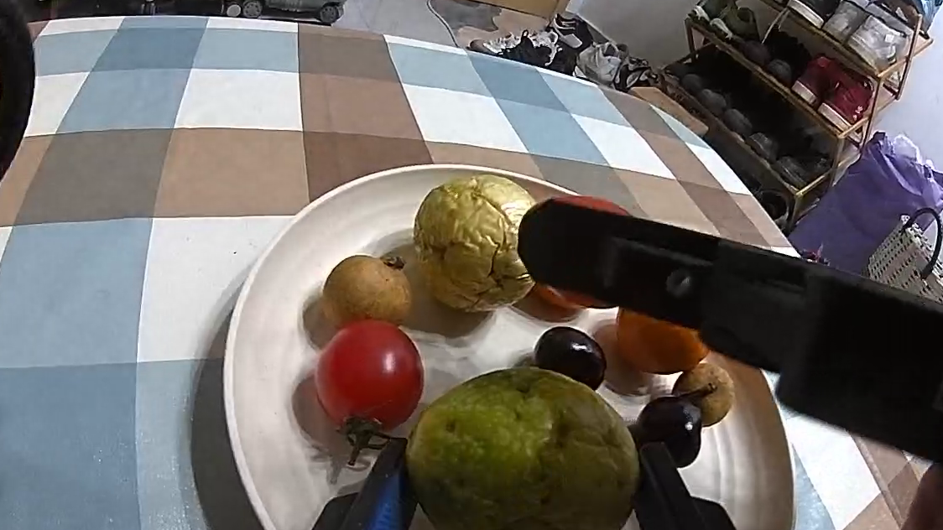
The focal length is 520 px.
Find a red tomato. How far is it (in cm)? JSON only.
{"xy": [368, 373], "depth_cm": 13.9}
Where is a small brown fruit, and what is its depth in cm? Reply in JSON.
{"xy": [363, 287], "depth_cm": 16.0}
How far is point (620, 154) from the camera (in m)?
0.388
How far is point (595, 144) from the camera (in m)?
0.381
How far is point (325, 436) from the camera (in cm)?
15.0
